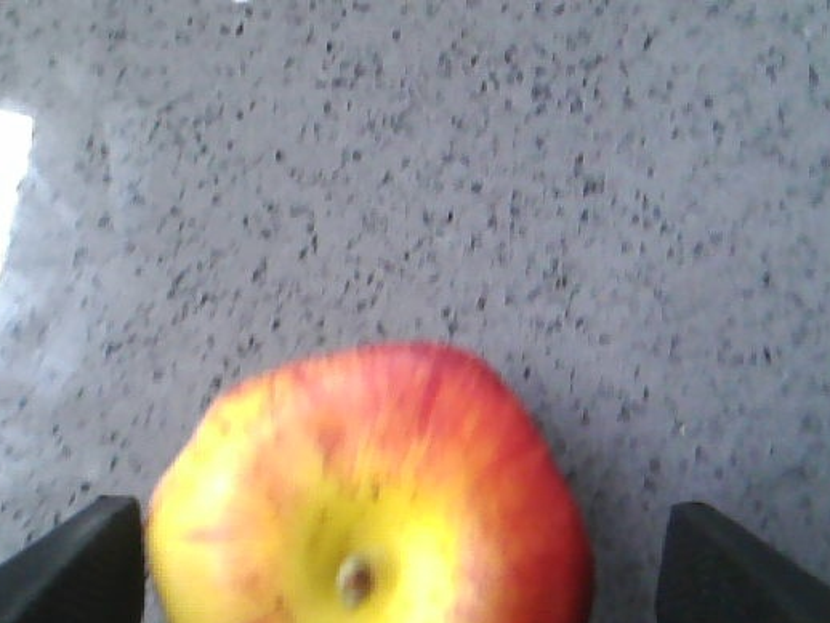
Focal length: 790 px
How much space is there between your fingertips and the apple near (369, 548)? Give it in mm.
That's about 6 mm.
